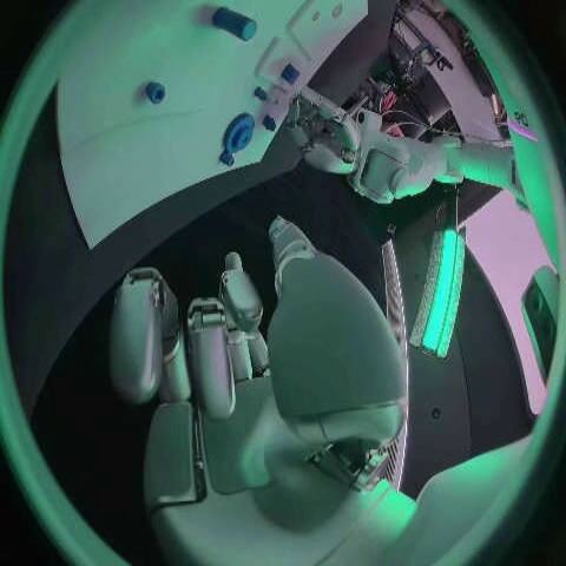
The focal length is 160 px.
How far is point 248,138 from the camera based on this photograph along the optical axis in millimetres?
224

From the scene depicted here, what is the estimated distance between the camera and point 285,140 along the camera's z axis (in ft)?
1.339

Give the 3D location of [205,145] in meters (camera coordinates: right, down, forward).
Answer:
(-0.104, -0.159, 0.185)

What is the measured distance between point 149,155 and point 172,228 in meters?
0.172

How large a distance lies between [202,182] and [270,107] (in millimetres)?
168

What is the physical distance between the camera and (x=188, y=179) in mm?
208

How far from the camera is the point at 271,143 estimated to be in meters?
0.354

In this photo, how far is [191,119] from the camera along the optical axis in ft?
0.426

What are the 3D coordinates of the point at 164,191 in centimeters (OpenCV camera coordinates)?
(-16.0, -10.4, 17.9)

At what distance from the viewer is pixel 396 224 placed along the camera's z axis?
7.208 ft

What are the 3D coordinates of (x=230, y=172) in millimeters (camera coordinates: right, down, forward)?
(-105, -197, 315)

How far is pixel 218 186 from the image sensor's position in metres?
0.322

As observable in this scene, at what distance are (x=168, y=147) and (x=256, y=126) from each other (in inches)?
7.01

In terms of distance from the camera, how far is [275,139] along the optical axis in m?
0.350

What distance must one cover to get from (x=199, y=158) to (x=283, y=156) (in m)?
0.390

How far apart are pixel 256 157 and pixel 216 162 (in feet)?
0.483

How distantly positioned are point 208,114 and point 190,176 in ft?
0.285

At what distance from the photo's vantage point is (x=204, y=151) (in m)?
0.192
